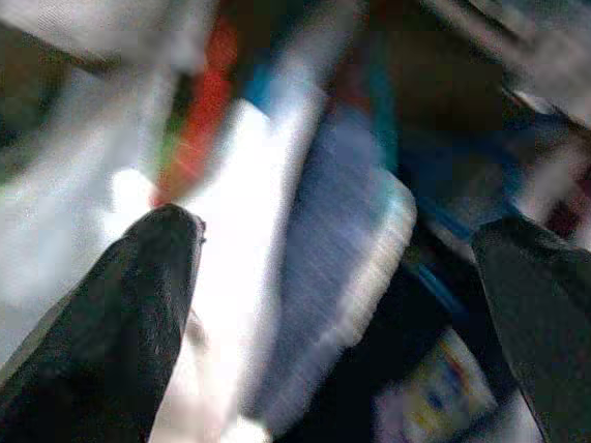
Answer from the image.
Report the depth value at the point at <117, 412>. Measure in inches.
2.6 inches from the camera.

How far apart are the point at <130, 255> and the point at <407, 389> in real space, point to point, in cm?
Looks like 28.0 centimeters.

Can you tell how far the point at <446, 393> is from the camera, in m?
The point at <446, 393> sits about 0.278 meters away.

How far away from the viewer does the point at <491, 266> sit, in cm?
It's roughly 9.6 centimeters from the lens.

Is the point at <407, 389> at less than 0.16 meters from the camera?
no

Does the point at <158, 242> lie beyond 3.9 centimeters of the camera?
yes

